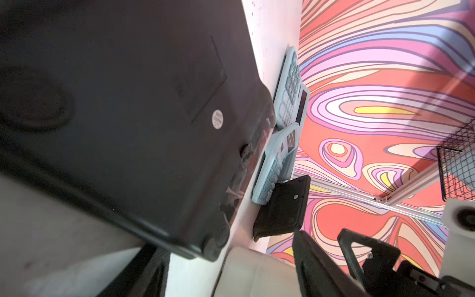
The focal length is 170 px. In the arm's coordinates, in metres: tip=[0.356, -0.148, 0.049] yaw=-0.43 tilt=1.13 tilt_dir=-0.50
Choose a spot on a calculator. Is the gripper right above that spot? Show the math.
Calculator: at (282, 143)
Going straight down, the gripper lands at: (227, 234)
Offset right in the picture ~ 0.207 m
Offset up in the picture ~ -0.051 m, ignoring height (the point only appears above the landing spot because of the viewpoint)
Picture right, in the arm's axes = (cos(yaw), sin(yaw)) = (cos(-0.43), sin(-0.43)) = (0.909, -0.417)
Picture up, in the arm's axes = (-sin(yaw), cos(yaw)) = (0.417, 0.909)
Move = offset right * picture right + offset up * picture up = 0.207 * (0.909, -0.417) + (-0.051) * (0.417, 0.909) = (0.167, -0.133) m
Target = tip + move = (0.356, -0.148) + (0.167, -0.133) = (0.523, -0.281) m
Length of the move = sqrt(0.167**2 + (-0.133)**2) = 0.213 m
Lined up (within 0.02 m)? 0.213 >= 0.02, so no
